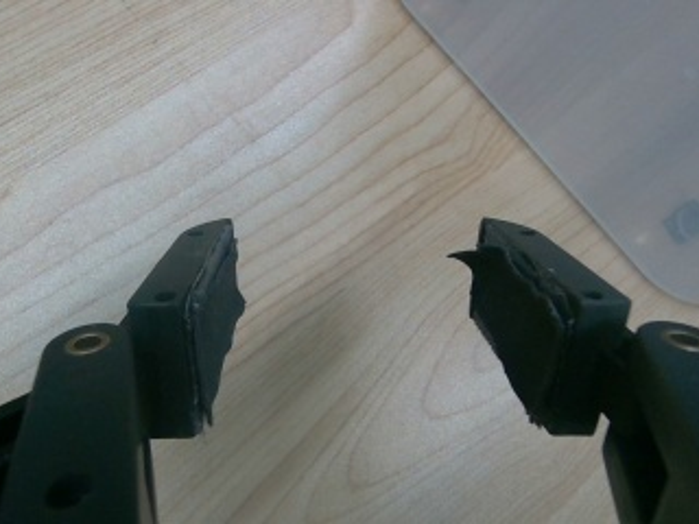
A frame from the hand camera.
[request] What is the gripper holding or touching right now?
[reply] The gripper isn't holding anything; its jaws are open and empty.
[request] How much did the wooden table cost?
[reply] I can't tell what the table cost from a photo.
[request] Camera distance of the box near [649, 121]? A rough figure will do. Write numbers in words.
[reply] Eighteen centimetres.
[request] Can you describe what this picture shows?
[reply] Two dark gripper jaws with worn, ragged padding are open above a light wood-grain surface, with part of a translucent plastic object with a rounded corner at the upper right.
